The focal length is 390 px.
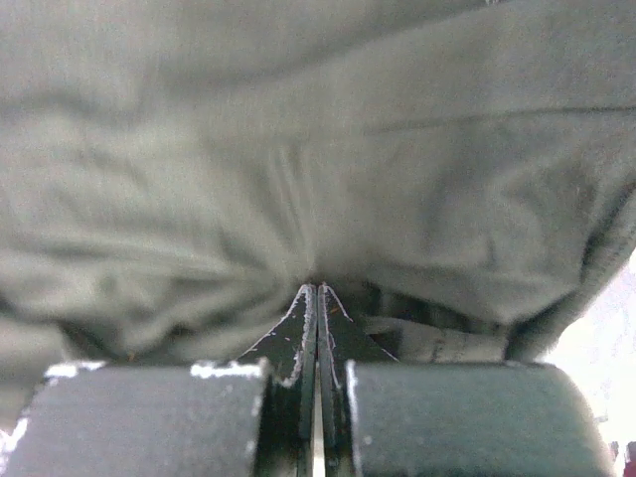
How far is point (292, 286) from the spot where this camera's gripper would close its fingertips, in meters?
0.01

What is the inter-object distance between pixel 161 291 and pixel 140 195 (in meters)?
0.04

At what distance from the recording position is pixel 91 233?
144mm

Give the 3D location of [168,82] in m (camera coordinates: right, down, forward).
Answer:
(-0.050, -0.052, 0.126)

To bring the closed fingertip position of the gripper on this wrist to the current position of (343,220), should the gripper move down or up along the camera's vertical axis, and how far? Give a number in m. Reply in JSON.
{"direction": "up", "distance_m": 0.028}

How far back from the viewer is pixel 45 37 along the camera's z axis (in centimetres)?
12.2

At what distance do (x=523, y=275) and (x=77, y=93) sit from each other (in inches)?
6.59

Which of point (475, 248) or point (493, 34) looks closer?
point (493, 34)

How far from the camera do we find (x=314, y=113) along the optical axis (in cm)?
12.7

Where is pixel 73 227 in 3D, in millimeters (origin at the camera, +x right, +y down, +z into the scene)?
(-93, -6, 143)

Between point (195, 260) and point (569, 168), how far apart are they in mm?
135

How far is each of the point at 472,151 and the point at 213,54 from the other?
9.0cm

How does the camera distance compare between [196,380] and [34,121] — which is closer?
[196,380]

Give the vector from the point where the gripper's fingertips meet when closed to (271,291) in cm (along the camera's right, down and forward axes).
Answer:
(-1.8, 0.0, 0.5)

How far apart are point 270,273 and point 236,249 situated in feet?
0.05

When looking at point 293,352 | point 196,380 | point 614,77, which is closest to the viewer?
point 196,380

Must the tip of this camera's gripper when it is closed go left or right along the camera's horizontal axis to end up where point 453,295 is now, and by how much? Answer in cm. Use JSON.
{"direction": "right", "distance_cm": 5.1}

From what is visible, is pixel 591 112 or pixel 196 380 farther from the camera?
pixel 591 112

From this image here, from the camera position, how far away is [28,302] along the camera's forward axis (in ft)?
0.51

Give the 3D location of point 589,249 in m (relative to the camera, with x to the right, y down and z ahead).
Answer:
(0.097, 0.003, 0.140)

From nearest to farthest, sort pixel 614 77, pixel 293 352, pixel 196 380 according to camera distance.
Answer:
pixel 196 380 < pixel 293 352 < pixel 614 77

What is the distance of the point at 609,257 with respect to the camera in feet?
0.45

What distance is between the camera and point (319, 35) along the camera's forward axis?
118 millimetres

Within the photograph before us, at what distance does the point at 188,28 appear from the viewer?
0.12m

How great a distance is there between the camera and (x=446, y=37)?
0.12 m

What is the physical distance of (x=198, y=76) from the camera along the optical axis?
125 millimetres

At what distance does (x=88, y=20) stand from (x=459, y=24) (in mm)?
114
